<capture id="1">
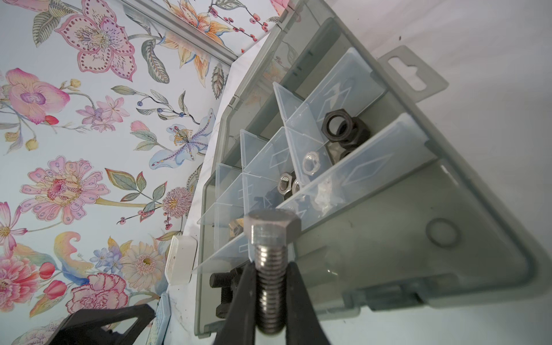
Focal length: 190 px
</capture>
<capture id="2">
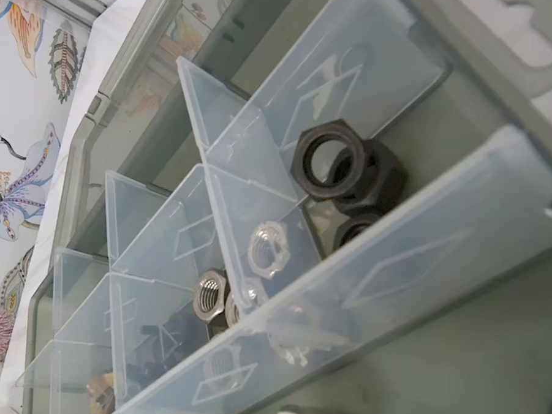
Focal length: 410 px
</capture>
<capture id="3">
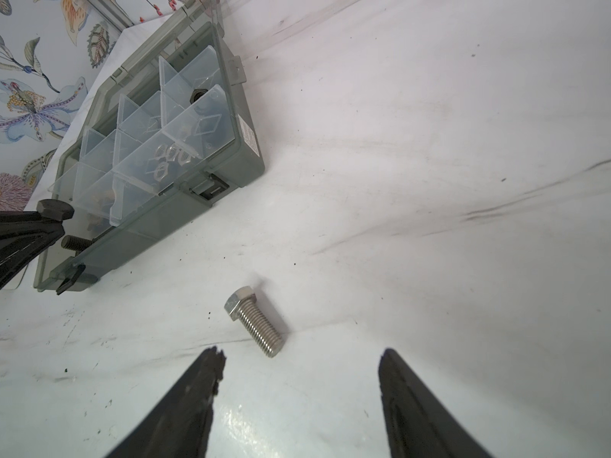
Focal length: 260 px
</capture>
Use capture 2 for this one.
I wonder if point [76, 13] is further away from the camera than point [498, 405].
yes
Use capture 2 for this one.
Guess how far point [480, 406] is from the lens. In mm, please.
124 millimeters
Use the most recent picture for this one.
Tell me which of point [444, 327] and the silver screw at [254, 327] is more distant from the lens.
the silver screw at [254, 327]
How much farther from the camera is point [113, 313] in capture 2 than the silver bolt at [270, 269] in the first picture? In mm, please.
87 millimeters
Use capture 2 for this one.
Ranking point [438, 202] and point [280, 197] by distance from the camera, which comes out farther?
point [280, 197]
